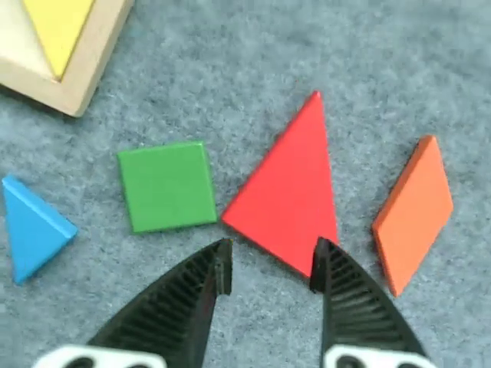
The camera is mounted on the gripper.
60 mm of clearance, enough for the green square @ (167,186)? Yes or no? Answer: yes
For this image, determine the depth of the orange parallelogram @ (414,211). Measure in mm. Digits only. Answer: 156
